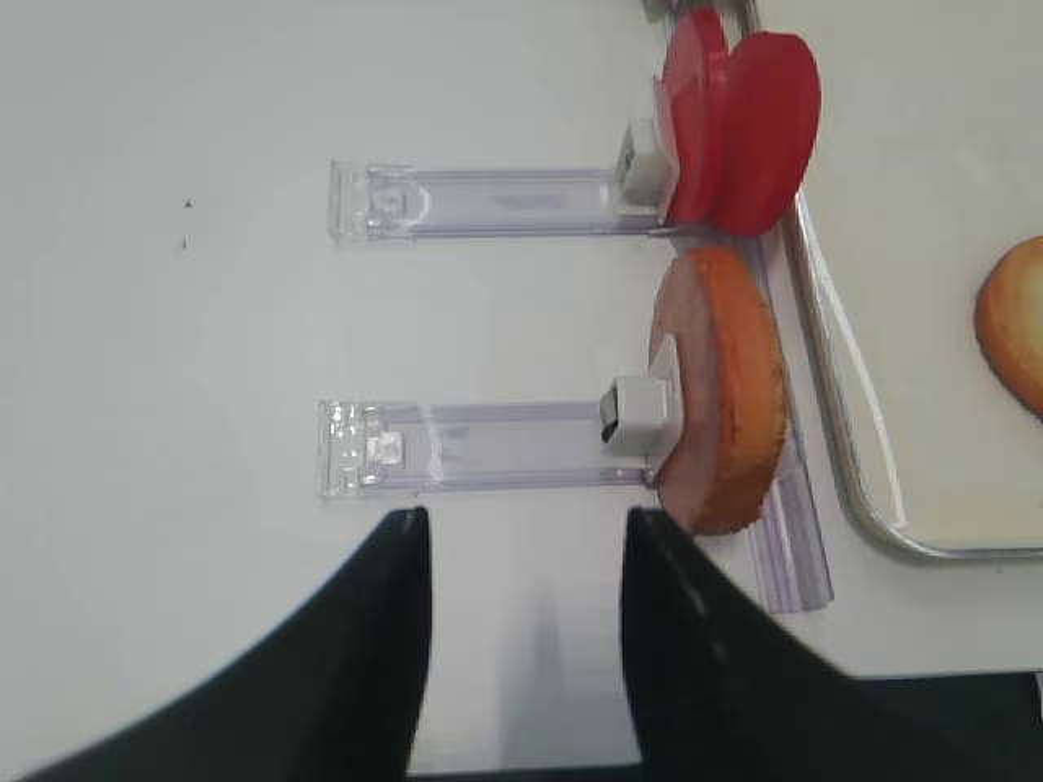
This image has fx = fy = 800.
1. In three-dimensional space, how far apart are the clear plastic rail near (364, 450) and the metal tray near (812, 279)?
Approximately 20 centimeters.
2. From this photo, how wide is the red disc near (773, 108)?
Approximately 3 centimeters.
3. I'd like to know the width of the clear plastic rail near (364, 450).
Approximately 3 centimeters.
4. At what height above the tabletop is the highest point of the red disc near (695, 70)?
Approximately 7 centimeters.
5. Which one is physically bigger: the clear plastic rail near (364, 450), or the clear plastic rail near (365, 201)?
The clear plastic rail near (365, 201).
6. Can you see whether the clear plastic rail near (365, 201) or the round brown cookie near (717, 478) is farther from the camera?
The clear plastic rail.
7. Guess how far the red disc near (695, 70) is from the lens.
Approximately 31 centimeters.
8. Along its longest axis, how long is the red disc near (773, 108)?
Approximately 7 centimeters.
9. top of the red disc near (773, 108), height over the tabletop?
Approximately 8 centimeters.
